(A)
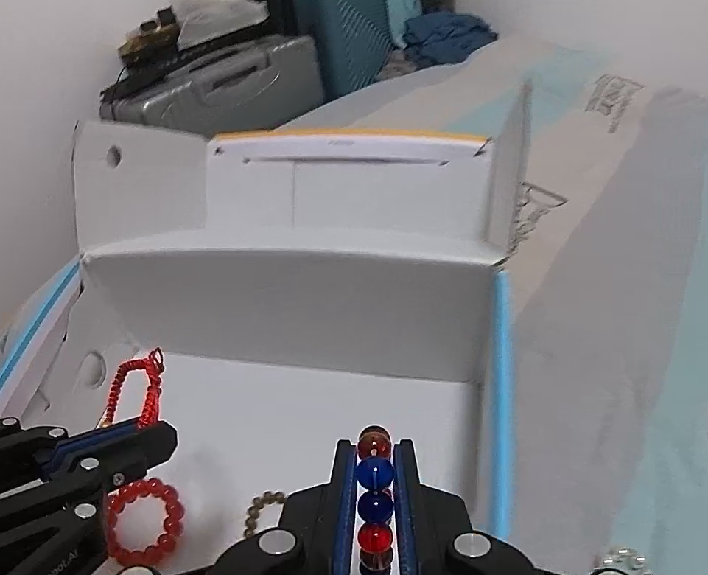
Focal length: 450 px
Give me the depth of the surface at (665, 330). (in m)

~0.360 m

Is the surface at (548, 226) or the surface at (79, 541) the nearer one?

the surface at (79, 541)

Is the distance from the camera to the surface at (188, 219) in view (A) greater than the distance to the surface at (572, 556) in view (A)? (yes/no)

yes

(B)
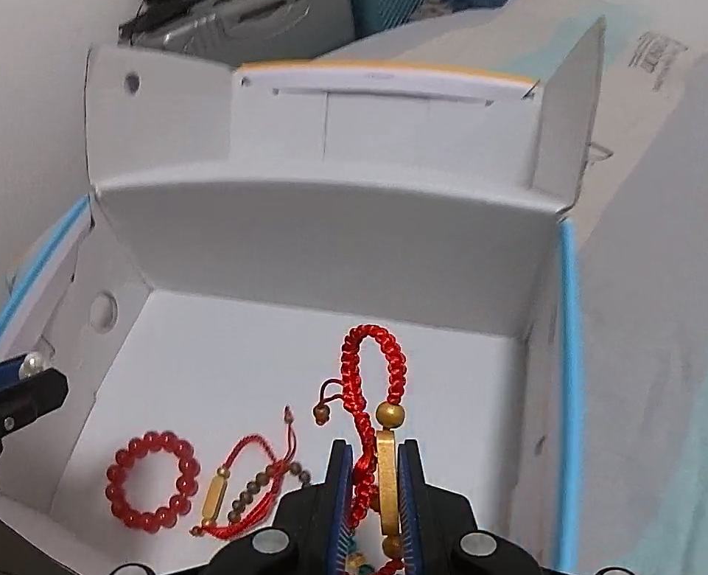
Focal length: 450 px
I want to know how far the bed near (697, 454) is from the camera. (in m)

~0.232 m

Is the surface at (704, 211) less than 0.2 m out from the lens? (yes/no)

no

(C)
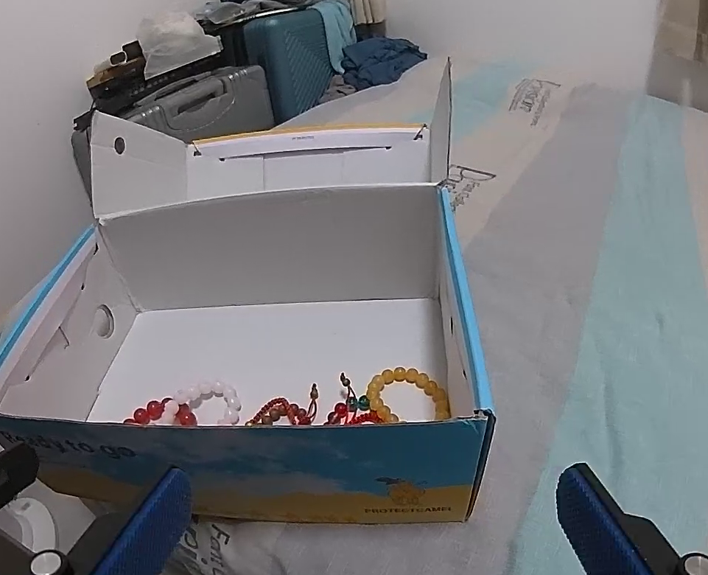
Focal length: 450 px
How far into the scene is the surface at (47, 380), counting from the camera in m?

~0.315 m

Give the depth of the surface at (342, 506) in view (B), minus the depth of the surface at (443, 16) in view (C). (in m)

-1.114 m

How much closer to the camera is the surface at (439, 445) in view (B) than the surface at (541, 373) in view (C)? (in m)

0.077 m

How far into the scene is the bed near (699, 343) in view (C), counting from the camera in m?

~0.344 m

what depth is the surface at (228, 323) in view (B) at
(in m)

~0.357 m

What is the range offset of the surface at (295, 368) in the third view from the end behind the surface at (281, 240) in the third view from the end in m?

~0.071 m

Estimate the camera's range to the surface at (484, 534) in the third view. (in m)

~0.250 m

